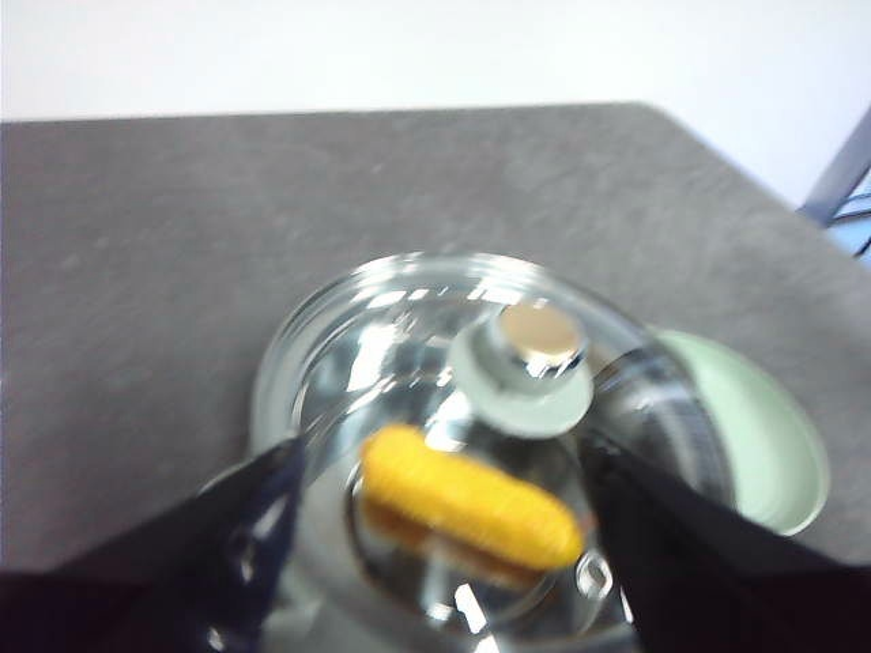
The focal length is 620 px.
the corn @ x=470, y=495 forward separation from the jaw tips along the approach axis (millimetres) = 164
Hand cam up/down from the gripper axis for the corn @ x=470, y=495 = down
left or right from the jaws to the corn @ x=470, y=495 = right
